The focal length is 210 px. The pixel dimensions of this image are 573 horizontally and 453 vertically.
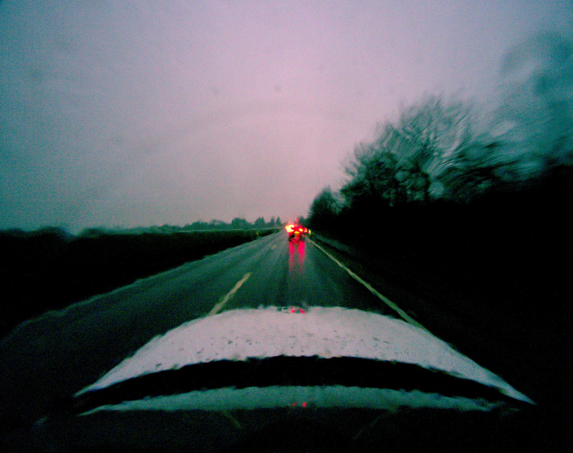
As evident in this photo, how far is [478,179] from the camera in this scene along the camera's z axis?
11.9 meters

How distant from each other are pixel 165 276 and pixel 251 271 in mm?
3180

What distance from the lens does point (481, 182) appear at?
12657mm

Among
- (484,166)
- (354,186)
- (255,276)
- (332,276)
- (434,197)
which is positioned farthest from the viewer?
(354,186)

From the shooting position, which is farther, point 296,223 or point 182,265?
point 296,223

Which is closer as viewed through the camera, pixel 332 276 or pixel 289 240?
pixel 332 276

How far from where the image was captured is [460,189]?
40.3 feet

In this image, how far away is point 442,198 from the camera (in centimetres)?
1230

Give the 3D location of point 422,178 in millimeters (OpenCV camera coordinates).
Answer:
(11334, -3944, 18424)

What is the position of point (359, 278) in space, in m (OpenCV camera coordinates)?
(1.99, 1.52, 6.18)

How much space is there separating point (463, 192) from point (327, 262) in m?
10.5

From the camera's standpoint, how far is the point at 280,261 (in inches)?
368

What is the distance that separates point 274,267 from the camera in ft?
25.9

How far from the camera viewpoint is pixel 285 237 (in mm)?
24468

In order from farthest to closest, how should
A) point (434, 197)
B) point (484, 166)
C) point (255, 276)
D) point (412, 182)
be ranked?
point (412, 182)
point (434, 197)
point (484, 166)
point (255, 276)

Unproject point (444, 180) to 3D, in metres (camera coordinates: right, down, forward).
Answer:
(8.68, -2.52, 12.13)

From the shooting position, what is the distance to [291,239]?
80.4 ft

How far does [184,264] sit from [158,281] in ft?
10.5

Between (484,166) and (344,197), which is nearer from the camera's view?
(484,166)

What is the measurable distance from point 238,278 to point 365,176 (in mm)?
16196

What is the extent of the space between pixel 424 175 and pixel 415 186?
292 cm

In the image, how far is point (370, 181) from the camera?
19.1 meters

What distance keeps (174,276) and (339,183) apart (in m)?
24.8
